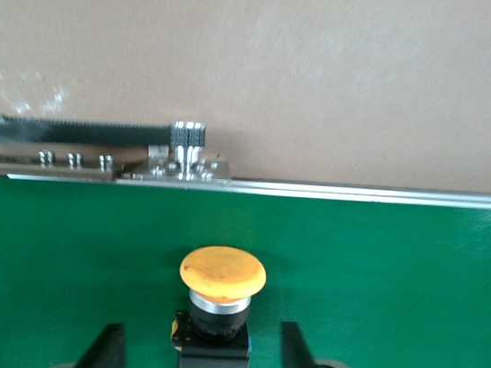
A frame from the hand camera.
Query: How long is a straight line from the fingertips to the orange-yellow button located at (x=223, y=273) (mm)? Reply in plain English.
Result: The orange-yellow button located at (x=223, y=273) lies roughly 32 mm from the fingertips.
